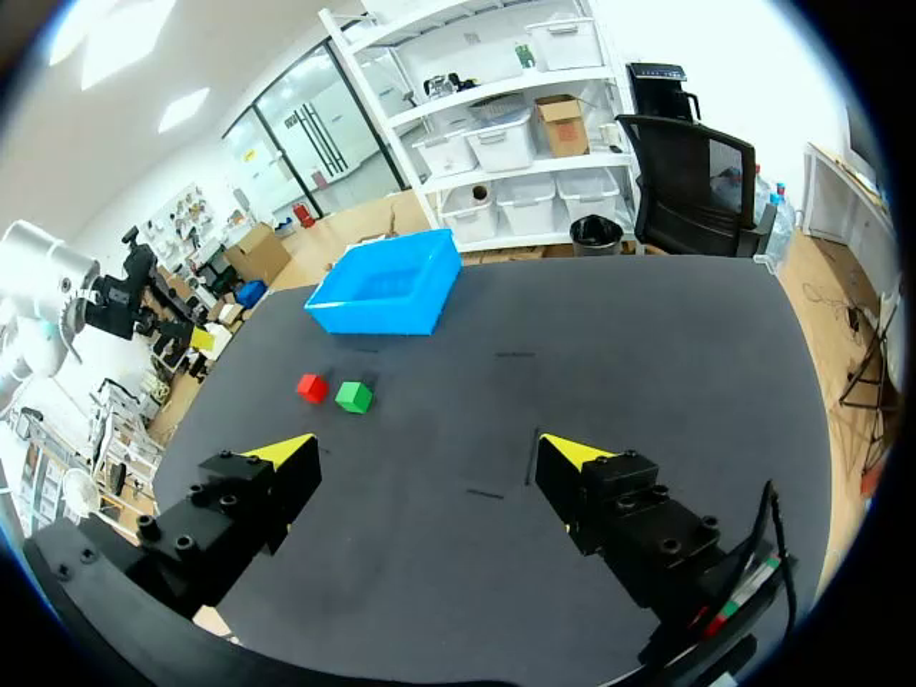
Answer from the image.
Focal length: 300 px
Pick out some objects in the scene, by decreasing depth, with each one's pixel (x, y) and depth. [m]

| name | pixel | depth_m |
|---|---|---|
| brown cardboard box | [261, 255] | 2.883 |
| white plastic storage box | [470, 219] | 1.530 |
| white plastic storage box | [527, 202] | 1.344 |
| white plastic storage box | [584, 192] | 1.342 |
| white plastic storage box | [448, 152] | 1.294 |
| black trash can | [591, 235] | 1.238 |
| white metal shelf | [544, 162] | 1.138 |
| white plastic storage box | [505, 142] | 1.084 |
| brown cardboard box | [561, 118] | 0.938 |
| blue plastic bin | [400, 285] | 0.533 |
| red cube | [311, 387] | 0.399 |
| green cube | [352, 397] | 0.354 |

